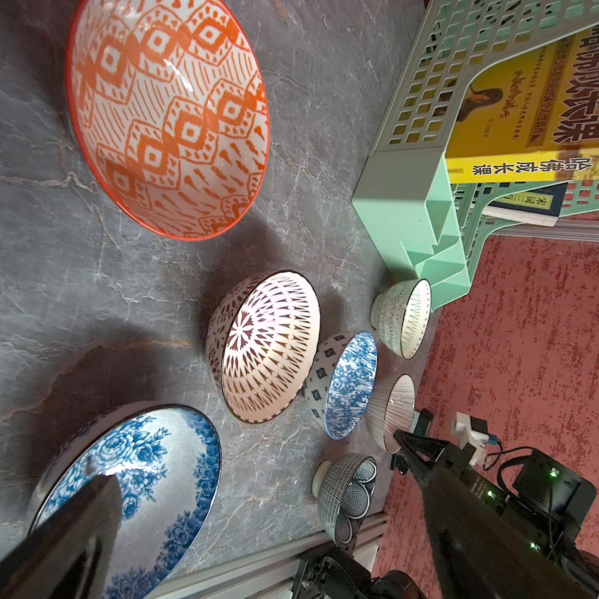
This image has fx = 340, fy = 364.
The floral bowl at x=152, y=467: how far in front of the fingers, along the direction the hand points, in cm? No need to be exact.
Answer:
10
Exercise: find the lateral displacement from the fingertips to the floral bowl at x=152, y=467. Use cm. No need to be exact.
Answer:
8 left
How far ahead of the fingertips is the orange bowl at x=168, y=115, measured along the gripper's pointing direction, in cm? No need to be exact.
Answer:
18
Sideways and up-down adjustment to point the claw at the orange bowl at x=168, y=115, in cm? No need to be exact.
Answer:
6 left and 9 up
